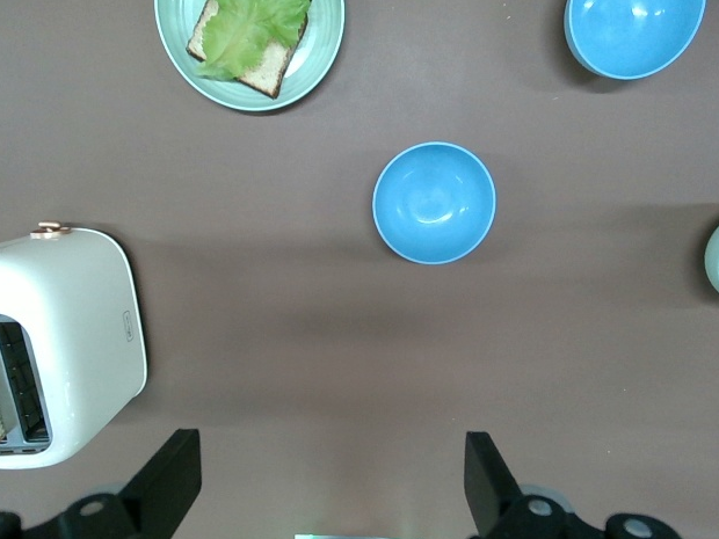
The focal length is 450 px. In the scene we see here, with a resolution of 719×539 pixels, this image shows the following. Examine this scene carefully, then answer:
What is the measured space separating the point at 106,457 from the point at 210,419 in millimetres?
169

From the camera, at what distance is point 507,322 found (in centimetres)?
58.0

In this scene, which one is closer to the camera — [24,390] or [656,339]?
[24,390]

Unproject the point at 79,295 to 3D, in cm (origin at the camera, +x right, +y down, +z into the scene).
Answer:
(-28.2, 2.6, 45.2)

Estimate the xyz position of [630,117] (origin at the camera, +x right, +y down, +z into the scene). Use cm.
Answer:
(31.3, -17.6, 51.4)

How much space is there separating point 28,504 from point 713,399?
0.989 metres

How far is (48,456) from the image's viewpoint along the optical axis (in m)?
0.448

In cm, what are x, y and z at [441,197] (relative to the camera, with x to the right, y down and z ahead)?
(9.6, -8.4, 52.6)

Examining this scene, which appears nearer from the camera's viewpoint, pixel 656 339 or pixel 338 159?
pixel 338 159

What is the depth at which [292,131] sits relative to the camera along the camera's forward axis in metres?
0.522

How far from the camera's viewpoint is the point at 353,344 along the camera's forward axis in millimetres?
590

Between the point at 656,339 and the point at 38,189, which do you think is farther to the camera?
the point at 656,339

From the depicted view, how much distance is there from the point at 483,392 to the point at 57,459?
498 millimetres

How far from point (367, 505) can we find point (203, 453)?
0.816 feet

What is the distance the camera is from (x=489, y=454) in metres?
0.130

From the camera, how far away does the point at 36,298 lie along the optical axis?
0.405 metres

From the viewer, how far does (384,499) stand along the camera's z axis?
651mm

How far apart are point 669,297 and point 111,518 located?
0.652 meters

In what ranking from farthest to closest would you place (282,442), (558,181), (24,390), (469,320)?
(282,442) > (469,320) > (558,181) > (24,390)

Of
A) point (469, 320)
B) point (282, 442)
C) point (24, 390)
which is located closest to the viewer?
point (24, 390)

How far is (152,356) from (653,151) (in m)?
0.677

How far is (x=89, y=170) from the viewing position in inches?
21.09

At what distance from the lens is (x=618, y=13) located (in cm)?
47.9
